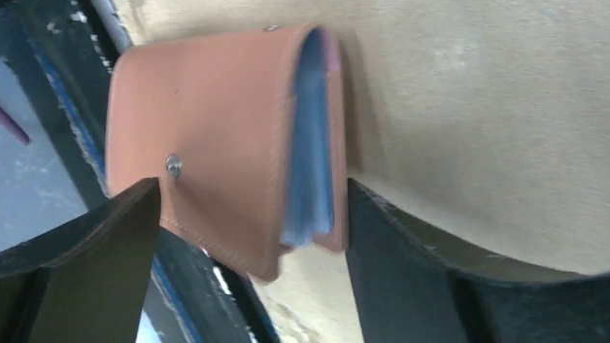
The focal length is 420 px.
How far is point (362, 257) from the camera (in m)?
0.12
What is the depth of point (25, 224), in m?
0.42
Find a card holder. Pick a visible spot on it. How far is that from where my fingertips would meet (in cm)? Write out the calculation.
Where the fingertips would meet: pixel (249, 190), depth ≈ 14.8 cm
Card holder: pixel (224, 124), depth ≈ 13.9 cm
Ahead = object depth - fingertip depth = 13.9 - 14.8 = -0.9 cm
Right of the fingertips ≈ -0.8 cm
Down from the fingertips ≈ -2.3 cm
Distance = √(ahead² + right² + down²) = √((-0.9)² + (-0.8)² + (-2.3)²) = 2.6 cm
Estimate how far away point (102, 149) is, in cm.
26.5
